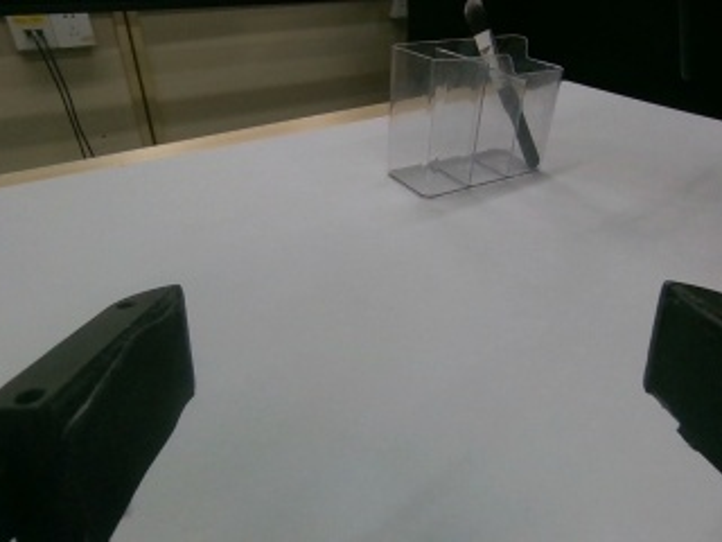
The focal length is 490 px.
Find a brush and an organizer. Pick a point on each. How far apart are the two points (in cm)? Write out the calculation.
Brush: pixel (474, 21), depth: about 37.5 cm
Organizer: pixel (470, 102), depth: about 34.6 cm
Difference across the image: about 7.4 cm
Depth difference = 37.5 - 34.6 = 2.9 cm
Total distance = sqrt(difference across the image^2 + depth difference^2) = sqrt(7.4^2 + 2.9^2) = 7.9 cm
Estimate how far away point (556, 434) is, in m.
0.20
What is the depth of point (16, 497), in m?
0.06
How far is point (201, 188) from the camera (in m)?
0.38
